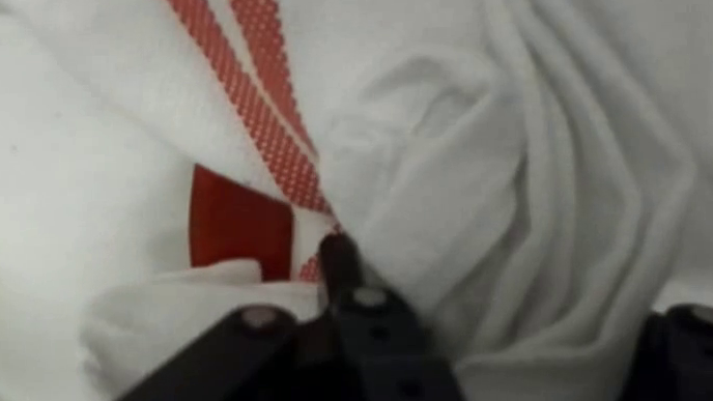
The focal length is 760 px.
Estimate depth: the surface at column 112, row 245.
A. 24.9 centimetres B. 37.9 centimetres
A
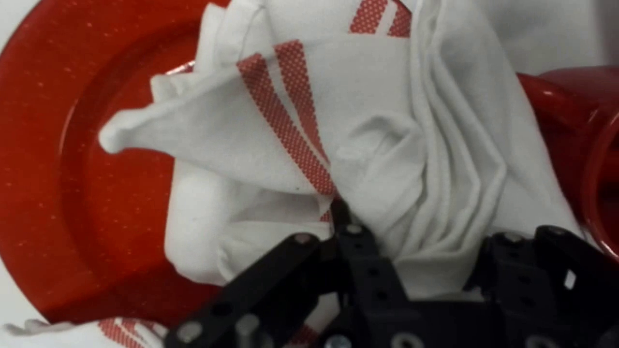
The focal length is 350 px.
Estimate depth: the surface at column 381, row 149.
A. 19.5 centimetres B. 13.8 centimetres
B
